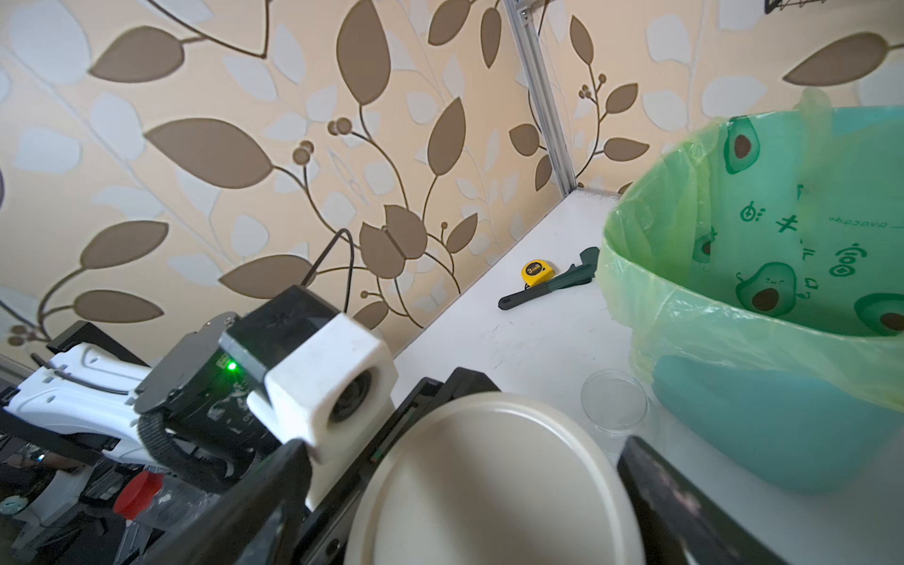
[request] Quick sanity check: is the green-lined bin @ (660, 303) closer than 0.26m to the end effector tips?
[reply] yep
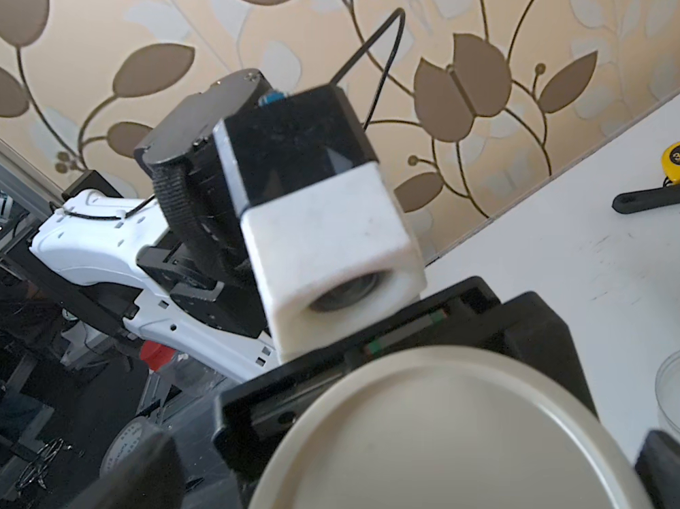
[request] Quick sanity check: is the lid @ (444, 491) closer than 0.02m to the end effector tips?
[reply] yep
